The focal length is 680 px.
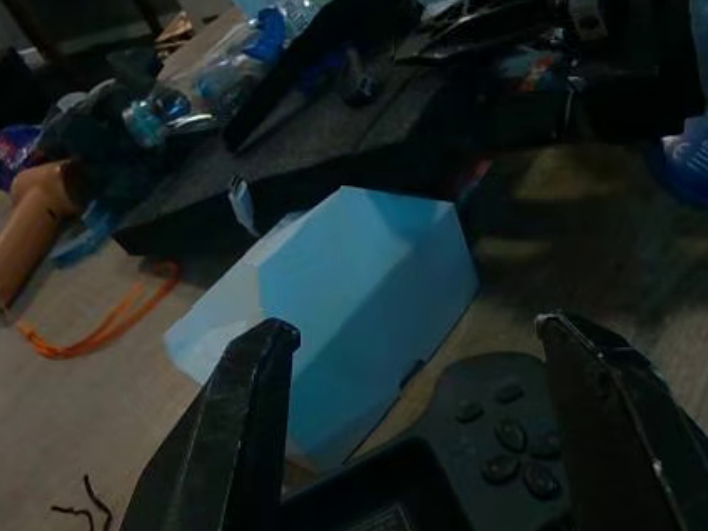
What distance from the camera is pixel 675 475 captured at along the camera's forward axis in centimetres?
7.0

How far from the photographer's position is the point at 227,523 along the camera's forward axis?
0.068 metres

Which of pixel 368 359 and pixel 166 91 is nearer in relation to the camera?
pixel 368 359

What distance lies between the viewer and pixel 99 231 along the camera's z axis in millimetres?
455

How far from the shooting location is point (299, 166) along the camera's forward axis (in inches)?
11.32

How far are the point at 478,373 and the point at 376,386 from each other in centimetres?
5.3

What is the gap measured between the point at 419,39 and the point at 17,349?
0.958ft

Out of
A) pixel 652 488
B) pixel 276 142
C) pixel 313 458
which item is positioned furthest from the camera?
pixel 276 142

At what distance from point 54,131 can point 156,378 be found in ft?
0.747

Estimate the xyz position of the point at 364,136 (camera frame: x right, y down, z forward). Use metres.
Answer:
(0.004, -0.052, 0.271)

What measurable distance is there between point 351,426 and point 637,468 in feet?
0.582

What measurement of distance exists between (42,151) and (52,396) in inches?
8.71

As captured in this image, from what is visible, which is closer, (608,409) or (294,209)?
(608,409)

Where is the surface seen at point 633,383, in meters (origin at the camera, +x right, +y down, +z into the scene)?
(0.033, 0.014, 0.081)

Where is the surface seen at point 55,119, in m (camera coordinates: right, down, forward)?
(-0.208, -0.102, 0.465)

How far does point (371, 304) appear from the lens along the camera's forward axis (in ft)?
0.788

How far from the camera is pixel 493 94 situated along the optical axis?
0.918 feet

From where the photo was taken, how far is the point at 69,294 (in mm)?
420

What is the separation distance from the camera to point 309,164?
28.3 cm

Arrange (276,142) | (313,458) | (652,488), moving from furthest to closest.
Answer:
(276,142) → (313,458) → (652,488)

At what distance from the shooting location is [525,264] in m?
0.276

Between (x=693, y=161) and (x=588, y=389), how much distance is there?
0.695 ft
